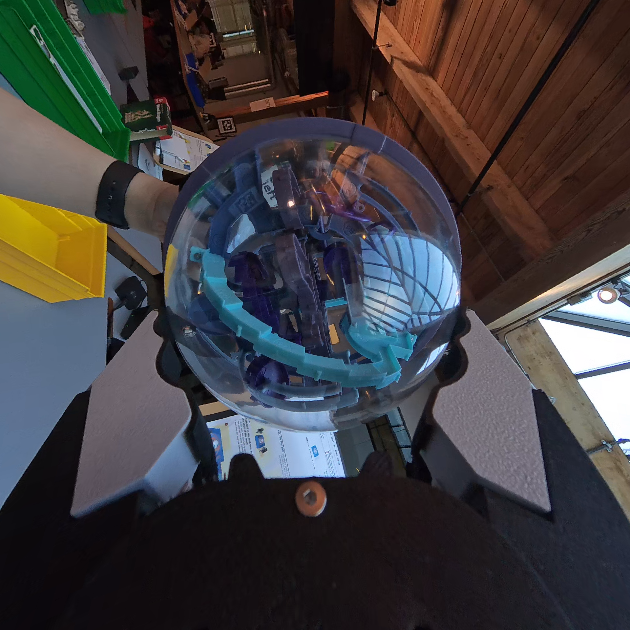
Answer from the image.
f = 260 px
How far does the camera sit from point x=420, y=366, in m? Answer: About 0.116 m.
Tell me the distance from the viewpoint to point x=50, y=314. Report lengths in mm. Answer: About 545 mm.
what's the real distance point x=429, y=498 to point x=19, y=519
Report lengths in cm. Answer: About 7.9 cm.
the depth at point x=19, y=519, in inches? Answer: About 2.0 in.
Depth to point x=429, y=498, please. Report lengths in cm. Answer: About 5.0 cm.
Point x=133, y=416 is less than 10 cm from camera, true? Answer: Yes.
